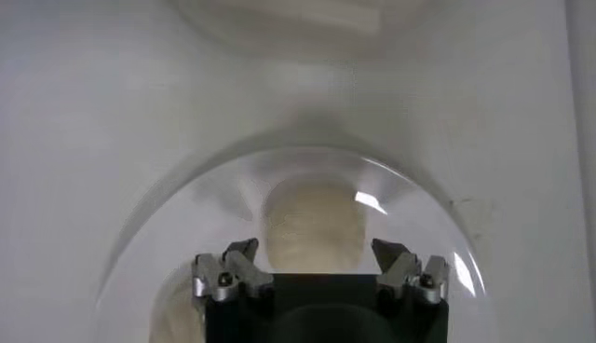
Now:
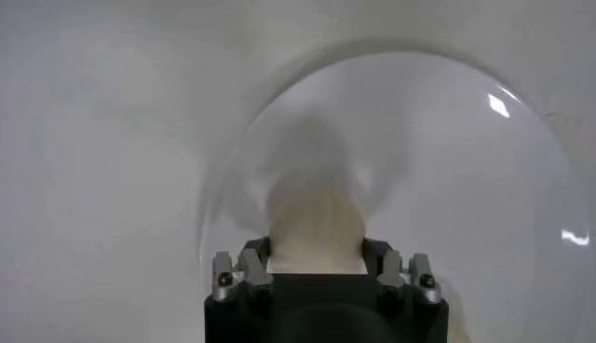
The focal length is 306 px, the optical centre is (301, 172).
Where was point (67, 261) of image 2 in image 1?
out of view
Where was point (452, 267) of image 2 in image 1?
out of view
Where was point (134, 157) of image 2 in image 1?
[23, 241]
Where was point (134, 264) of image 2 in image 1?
out of view
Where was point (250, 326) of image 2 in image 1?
on the gripper
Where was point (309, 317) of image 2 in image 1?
on the gripper
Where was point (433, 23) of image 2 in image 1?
[343, 103]
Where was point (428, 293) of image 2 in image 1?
on the gripper
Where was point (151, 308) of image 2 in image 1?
out of view
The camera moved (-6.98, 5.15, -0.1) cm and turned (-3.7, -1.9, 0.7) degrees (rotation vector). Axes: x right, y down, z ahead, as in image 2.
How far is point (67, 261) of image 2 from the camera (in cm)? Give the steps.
Match in image 1: out of view, so can't triangulate
Depth by eye ≈ 23.2 cm
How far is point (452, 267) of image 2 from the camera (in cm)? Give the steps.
Match in image 1: out of view, so can't triangulate
Depth by eye ≈ 25.8 cm
